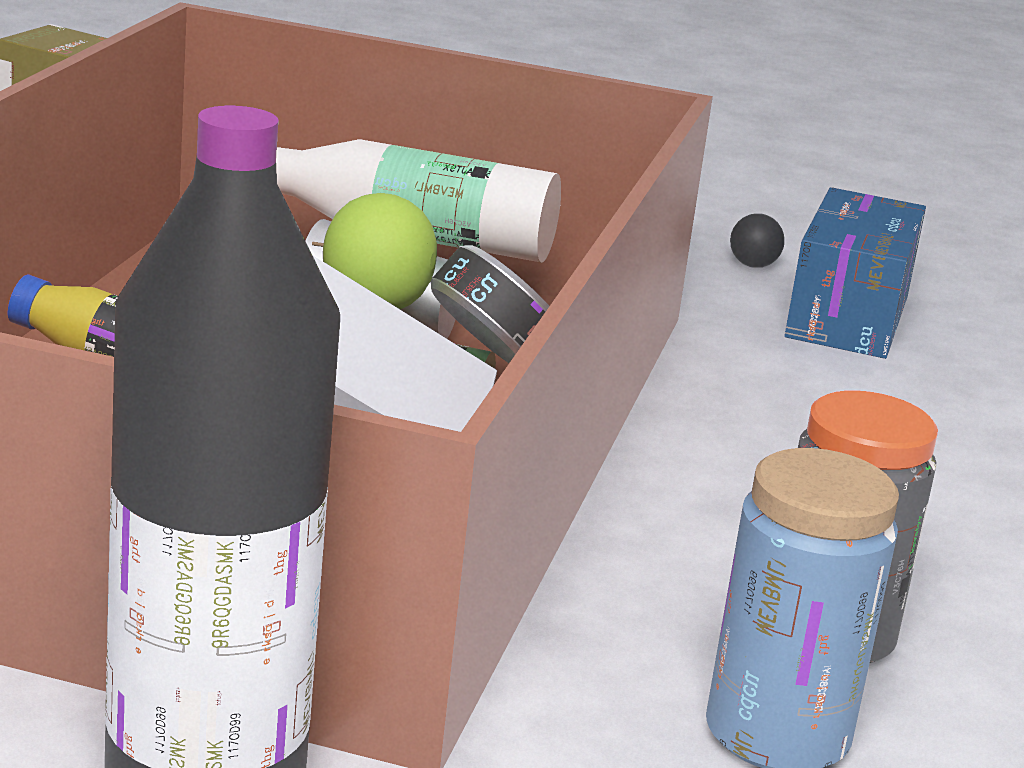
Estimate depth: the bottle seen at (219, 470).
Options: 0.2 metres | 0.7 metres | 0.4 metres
0.7 metres
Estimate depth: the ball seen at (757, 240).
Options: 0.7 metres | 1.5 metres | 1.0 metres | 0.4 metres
1.5 metres
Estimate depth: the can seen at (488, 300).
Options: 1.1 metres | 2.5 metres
1.1 metres
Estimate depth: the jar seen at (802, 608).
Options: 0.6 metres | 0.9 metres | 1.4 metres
0.9 metres
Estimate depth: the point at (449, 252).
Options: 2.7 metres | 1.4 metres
1.4 metres
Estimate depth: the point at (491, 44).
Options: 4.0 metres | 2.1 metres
2.1 metres
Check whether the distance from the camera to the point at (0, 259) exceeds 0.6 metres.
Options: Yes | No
Yes
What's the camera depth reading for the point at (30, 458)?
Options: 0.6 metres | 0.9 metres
0.9 metres
